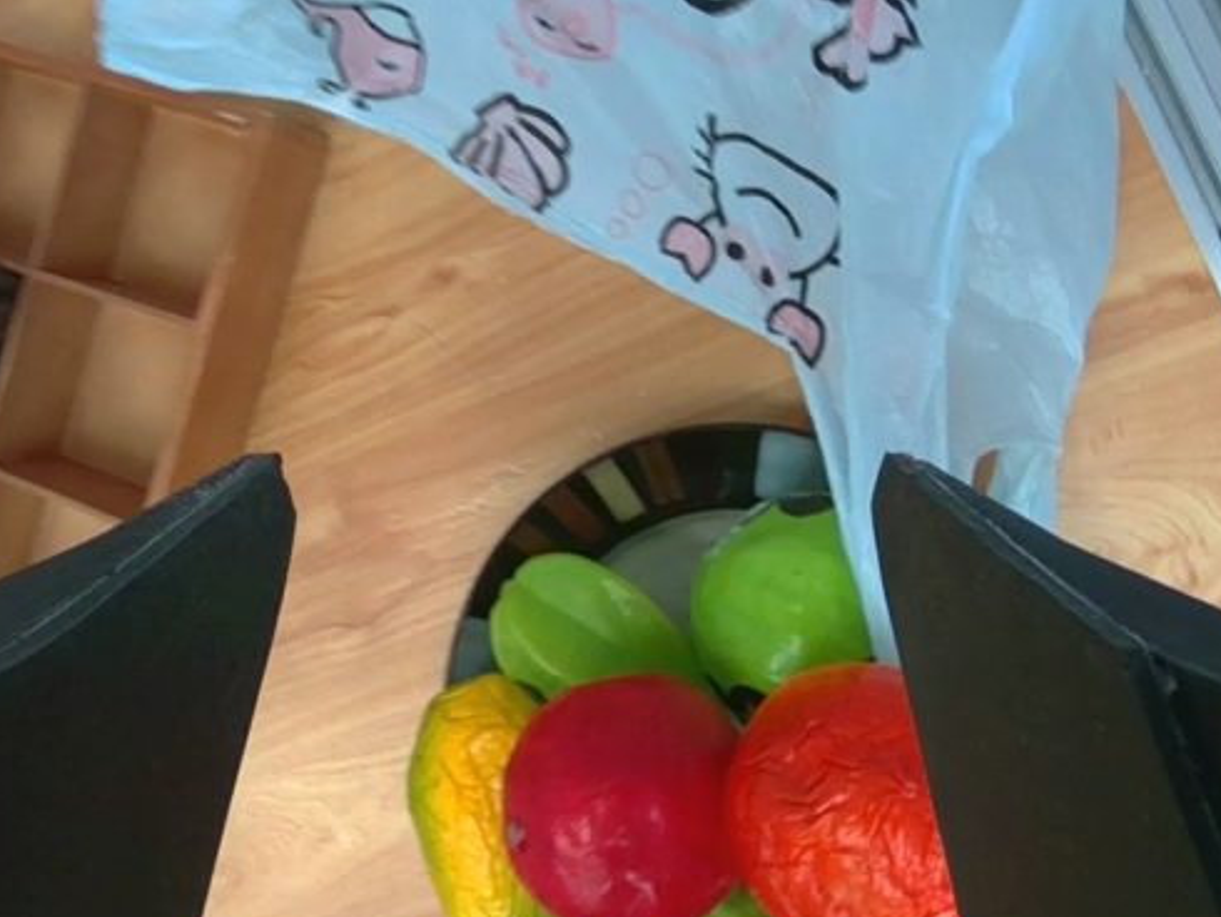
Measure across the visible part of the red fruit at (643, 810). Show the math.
Physical size: about 6.2 cm
Endpoints: (504, 813), (723, 809)
Size in pixels = sqrt((723 - 504)^2 + (813 - 809)^2) = 219 px
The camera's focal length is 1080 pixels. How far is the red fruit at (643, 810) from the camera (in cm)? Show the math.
Depth = focal length * physical size / size in pixels = 1080 * 6.2 / 219 = 30.6 cm
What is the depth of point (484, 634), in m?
0.41
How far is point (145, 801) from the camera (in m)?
0.10
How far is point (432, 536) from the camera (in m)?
0.44
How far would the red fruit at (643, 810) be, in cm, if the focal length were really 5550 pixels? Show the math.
Depth = focal length * physical size / size in pixels = 5550 * 6.2 / 219 = 157.1 cm
